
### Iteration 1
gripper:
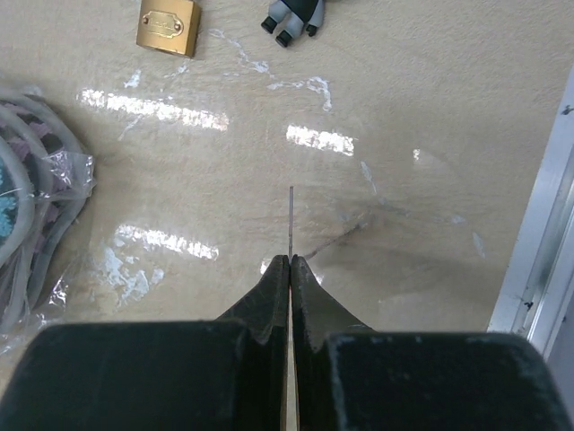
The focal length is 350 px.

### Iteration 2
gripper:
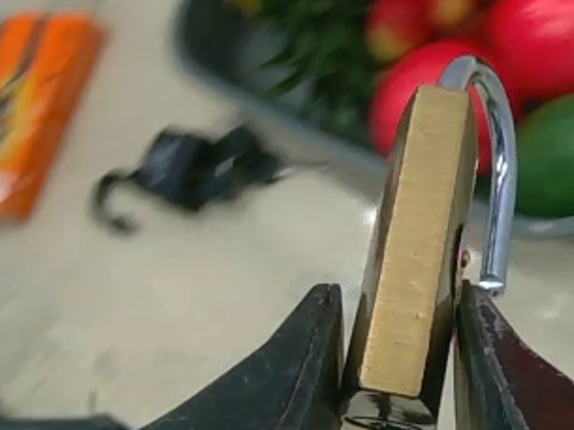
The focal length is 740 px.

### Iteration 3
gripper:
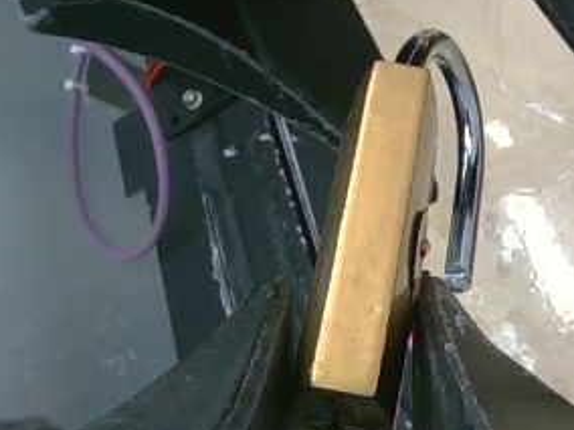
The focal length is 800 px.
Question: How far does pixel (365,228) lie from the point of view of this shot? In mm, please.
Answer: approximately 108 mm

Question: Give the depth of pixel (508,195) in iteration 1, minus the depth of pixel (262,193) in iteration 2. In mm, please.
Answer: -338 mm

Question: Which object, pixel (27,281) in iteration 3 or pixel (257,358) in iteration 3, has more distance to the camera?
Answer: pixel (27,281) in iteration 3

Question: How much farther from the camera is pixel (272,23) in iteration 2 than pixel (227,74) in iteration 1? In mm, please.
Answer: 285 mm

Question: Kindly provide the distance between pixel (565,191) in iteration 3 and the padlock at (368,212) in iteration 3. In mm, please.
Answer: approximately 302 mm

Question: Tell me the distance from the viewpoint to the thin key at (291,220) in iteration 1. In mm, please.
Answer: approximately 194 mm

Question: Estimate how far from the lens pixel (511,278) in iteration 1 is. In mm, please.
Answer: approximately 177 mm

